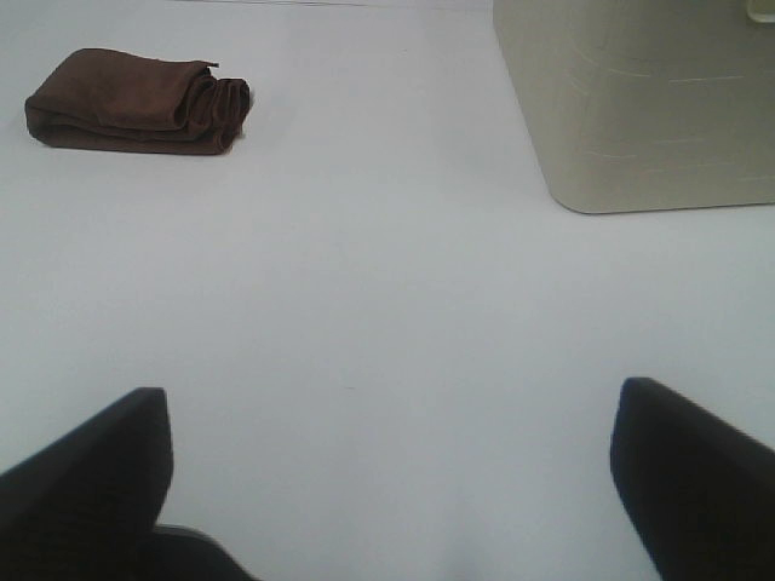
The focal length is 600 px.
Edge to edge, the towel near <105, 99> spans 8.6 centimetres.
